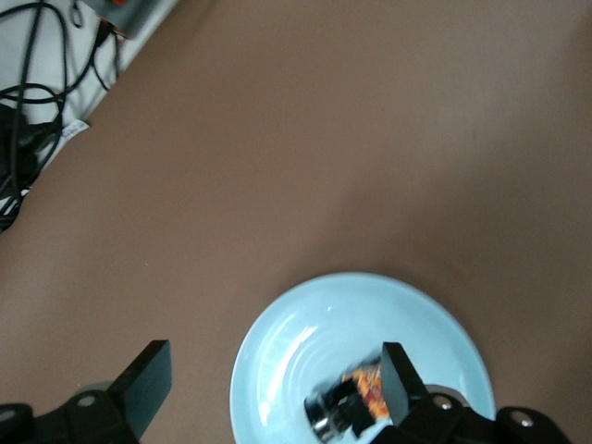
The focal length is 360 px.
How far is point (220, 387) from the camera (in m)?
0.293
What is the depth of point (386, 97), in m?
0.297
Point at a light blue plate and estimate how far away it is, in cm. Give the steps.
Position in the image: (334, 319)
Endpoints: (233, 372), (468, 338)
Size in the image = √((468 - 233)² + (372 - 338)²) = 237 px
Physical size ≈ 17.5 cm
Depth = focal length × physical size / size in the image = 360 × 17.5 / 237 = 26.6 cm
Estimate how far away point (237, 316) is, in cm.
29.8
